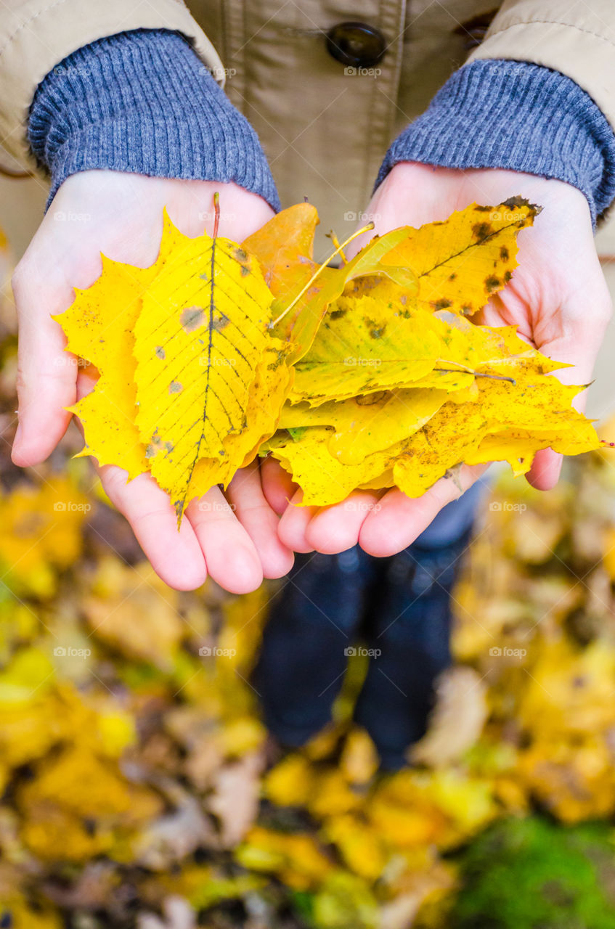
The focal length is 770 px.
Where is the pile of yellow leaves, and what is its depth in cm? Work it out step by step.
Pixel: (316, 361)
Edges: (70, 350), (565, 365)
Span in the image = sqrt((565 - 70)**2 + (365 - 350)**2) = 495 px
Real span ~ 19.5 cm
Depth = focal length * real span / span in the image = 770 * 19.5 / 495 = 30.3 cm
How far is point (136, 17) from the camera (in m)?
0.335
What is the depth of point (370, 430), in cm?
30.4
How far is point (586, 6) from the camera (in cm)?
33.3
